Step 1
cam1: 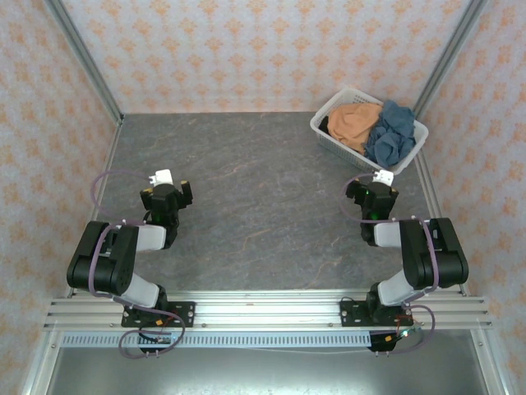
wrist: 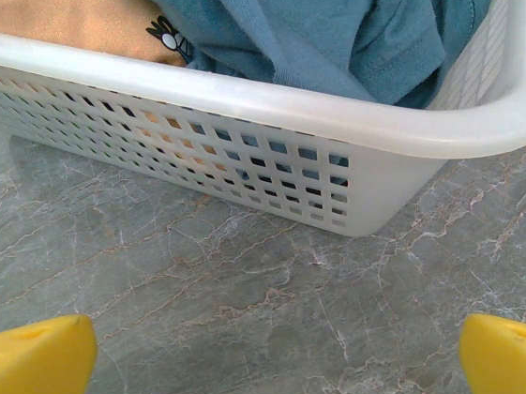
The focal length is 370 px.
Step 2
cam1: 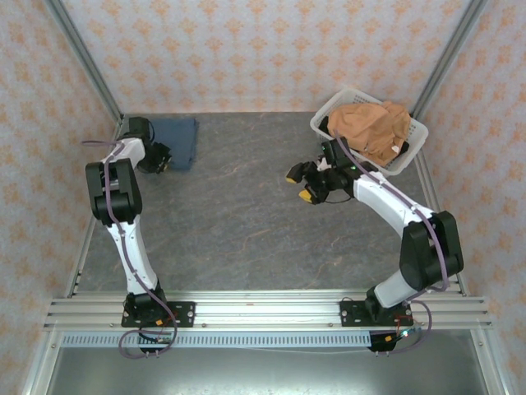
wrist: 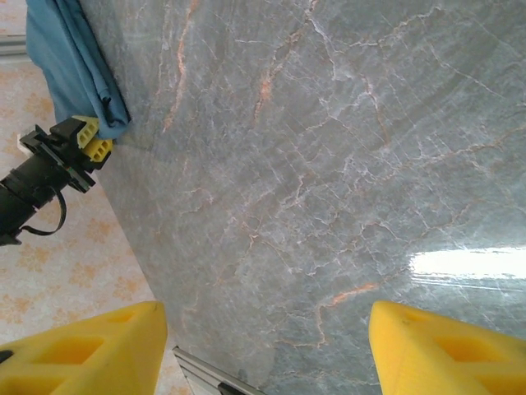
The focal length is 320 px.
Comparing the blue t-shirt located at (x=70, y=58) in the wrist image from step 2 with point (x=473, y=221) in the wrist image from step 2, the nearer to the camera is point (x=473, y=221) in the wrist image from step 2.
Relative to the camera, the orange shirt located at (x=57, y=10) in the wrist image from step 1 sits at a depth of 140 mm.
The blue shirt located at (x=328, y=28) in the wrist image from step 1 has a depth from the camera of 133 mm.
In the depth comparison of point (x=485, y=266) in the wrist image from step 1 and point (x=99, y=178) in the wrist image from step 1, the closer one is point (x=485, y=266) in the wrist image from step 1.
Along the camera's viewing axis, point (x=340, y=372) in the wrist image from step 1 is 147 mm out.
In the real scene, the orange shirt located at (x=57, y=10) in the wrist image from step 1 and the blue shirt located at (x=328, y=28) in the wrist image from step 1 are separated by 102 mm, point to point.
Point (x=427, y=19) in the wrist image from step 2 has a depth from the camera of 152 mm.
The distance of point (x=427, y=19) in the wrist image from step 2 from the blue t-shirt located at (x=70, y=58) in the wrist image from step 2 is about 447 mm.
